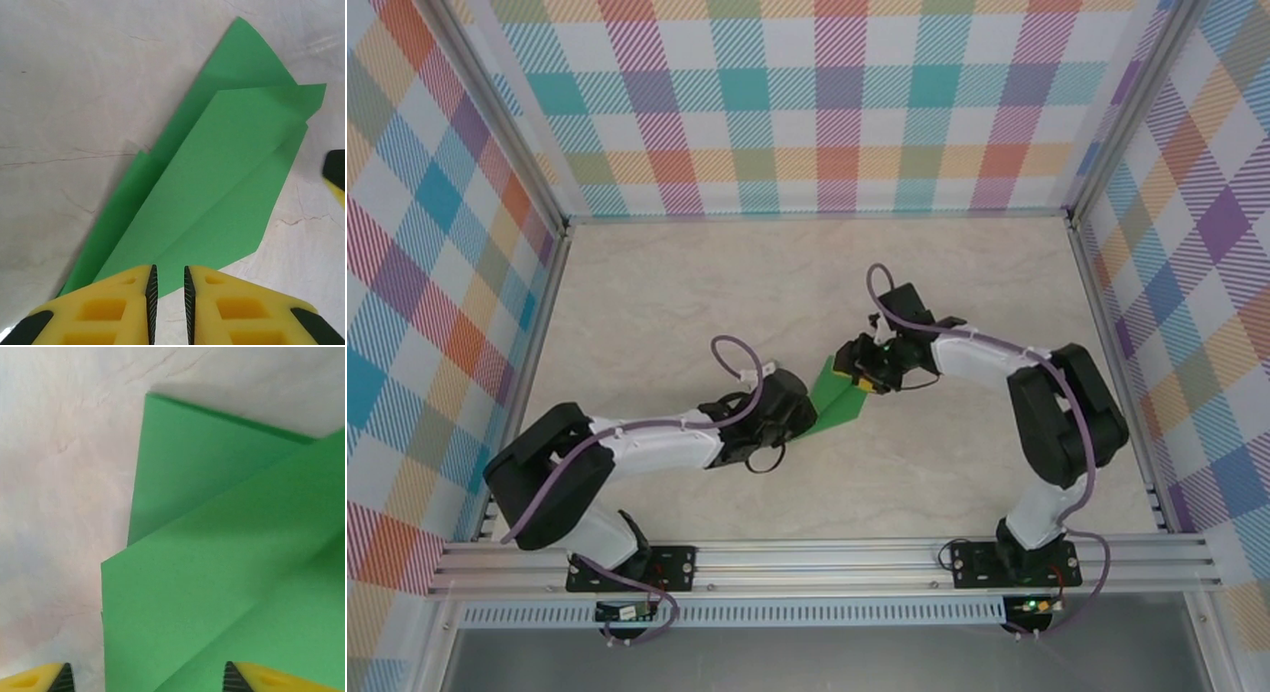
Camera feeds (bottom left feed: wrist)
The TCP must translate sideways to align with the paper plane located at column 266, row 590, by 3.7 cm to the right.
Along where the gripper points, the separation between its tips and the paper plane located at column 266, row 590 is 2.6 cm.
In end-effector coordinates, the vertical delta from the gripper's pointing axis to the paper plane located at column 266, row 590 is 1.1 cm up.
